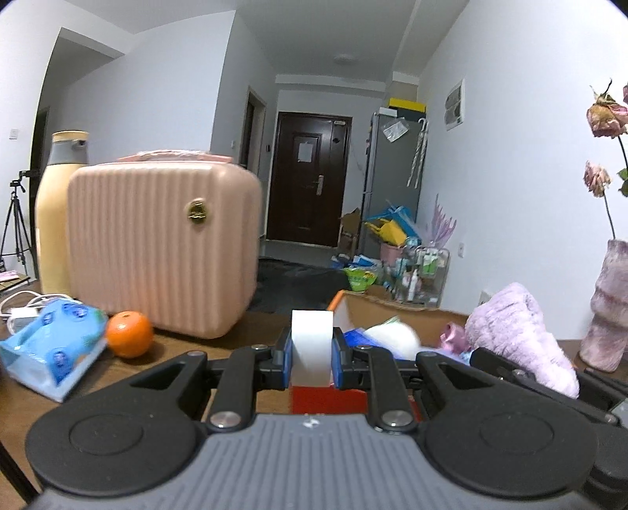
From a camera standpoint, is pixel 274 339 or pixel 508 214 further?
pixel 508 214

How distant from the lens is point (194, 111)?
7.619 feet

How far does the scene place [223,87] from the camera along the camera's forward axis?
7.676ft

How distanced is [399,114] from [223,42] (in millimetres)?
1924

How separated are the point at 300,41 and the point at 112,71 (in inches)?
89.24

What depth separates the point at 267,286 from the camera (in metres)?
1.206

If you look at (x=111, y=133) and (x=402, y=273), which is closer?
(x=402, y=273)

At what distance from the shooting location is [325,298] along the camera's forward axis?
1.146 metres

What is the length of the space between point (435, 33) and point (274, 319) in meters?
2.908

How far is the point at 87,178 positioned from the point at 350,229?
160.90 inches

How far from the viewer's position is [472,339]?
178 mm

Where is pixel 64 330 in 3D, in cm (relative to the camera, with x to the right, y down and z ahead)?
(-27.9, 7.7, 23.7)

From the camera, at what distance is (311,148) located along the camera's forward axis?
4.494 m

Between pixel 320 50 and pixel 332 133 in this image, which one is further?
pixel 332 133

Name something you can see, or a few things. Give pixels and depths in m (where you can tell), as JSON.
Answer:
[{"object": "white foam block", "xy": [311, 341], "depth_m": 0.132}, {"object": "blue tissue pack", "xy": [51, 349]}, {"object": "pink ribbed case", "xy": [161, 251], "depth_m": 0.341}, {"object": "white ball", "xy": [395, 339], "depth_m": 0.263}, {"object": "tall yellow bottle", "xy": [53, 212]}, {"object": "red cardboard box", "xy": [330, 398], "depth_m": 0.214}]

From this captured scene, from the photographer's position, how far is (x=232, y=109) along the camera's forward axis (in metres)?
2.685

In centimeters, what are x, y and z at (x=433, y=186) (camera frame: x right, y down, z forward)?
(107.3, -67.3, 240.2)

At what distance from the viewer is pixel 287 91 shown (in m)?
4.227
